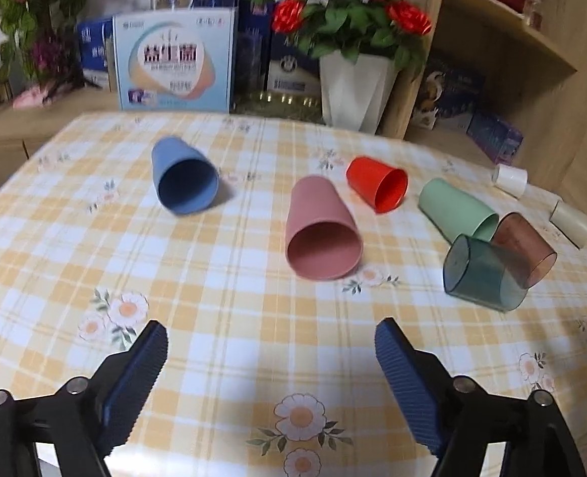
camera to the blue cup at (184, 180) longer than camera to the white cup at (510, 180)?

no

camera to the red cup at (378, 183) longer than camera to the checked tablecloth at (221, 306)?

yes

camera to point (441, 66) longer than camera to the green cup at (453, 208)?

yes

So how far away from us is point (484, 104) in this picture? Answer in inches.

roughly 30.1 in

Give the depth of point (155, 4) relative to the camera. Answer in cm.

roughly 53.0 cm

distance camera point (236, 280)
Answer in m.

roughly 0.288 m

